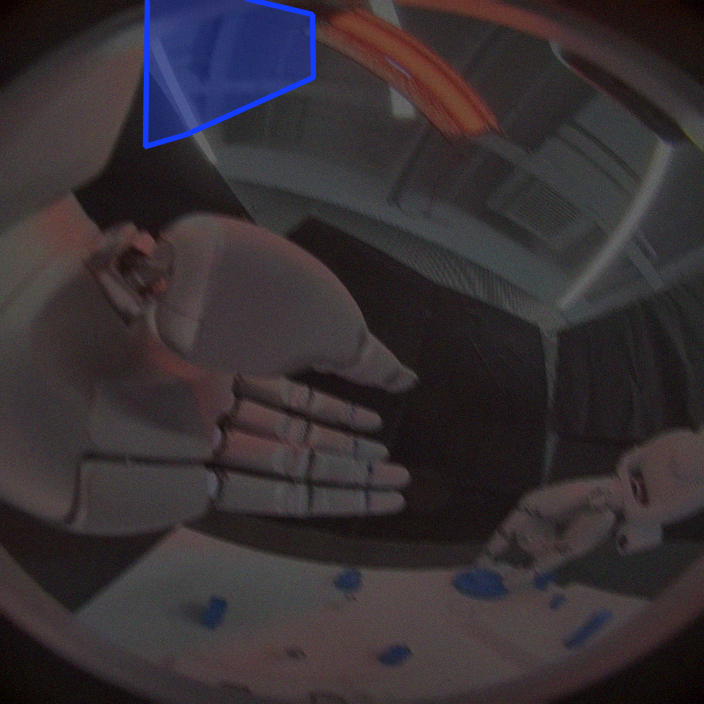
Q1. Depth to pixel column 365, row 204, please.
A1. Pixel column 365, row 204 sits about 1.39 metres away.

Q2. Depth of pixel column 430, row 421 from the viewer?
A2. The depth is 0.78 metres.

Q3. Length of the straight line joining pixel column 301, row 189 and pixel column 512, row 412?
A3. Approximately 2.00 metres.

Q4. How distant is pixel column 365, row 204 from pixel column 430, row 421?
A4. ~1.66 metres

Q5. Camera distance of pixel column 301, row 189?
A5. Roughly 1.30 metres.

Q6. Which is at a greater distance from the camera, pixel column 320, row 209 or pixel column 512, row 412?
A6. pixel column 320, row 209

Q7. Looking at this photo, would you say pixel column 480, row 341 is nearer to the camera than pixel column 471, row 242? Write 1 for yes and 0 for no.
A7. 1

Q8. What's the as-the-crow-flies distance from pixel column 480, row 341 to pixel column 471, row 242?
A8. Best guess: 1.10 metres.

